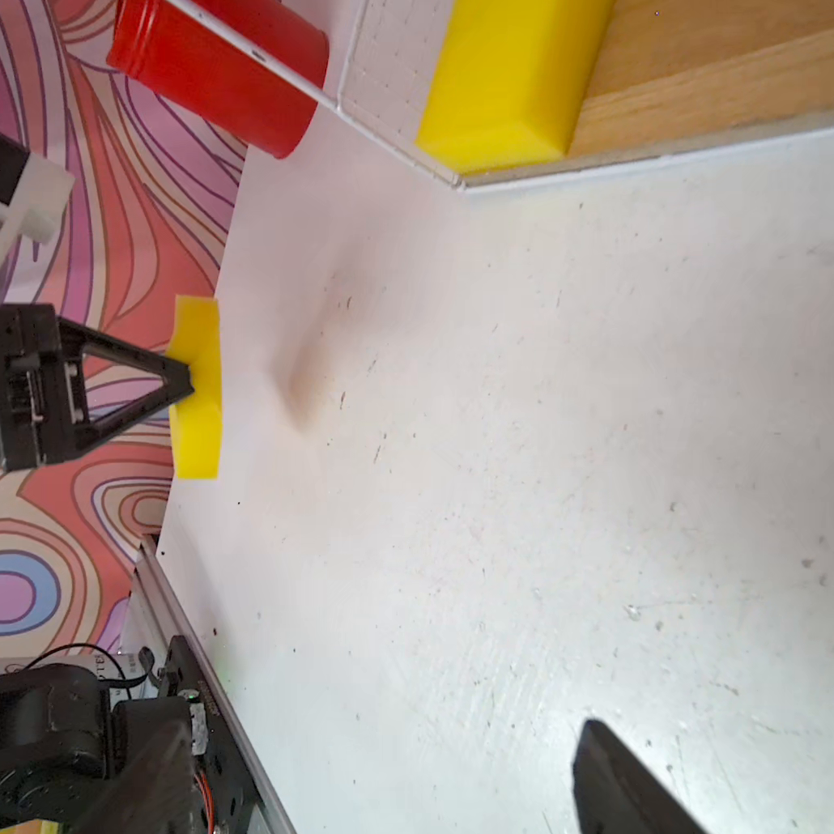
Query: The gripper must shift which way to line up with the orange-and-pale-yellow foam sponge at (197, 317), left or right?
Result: Left, that's it.
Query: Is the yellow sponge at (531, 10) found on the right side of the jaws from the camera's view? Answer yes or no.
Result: Yes
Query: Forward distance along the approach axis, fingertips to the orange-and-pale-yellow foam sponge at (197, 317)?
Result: 0.262 m.
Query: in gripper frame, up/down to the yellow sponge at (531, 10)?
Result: Estimate: 0.133 m up.
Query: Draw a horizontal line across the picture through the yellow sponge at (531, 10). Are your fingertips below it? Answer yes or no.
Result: Yes.
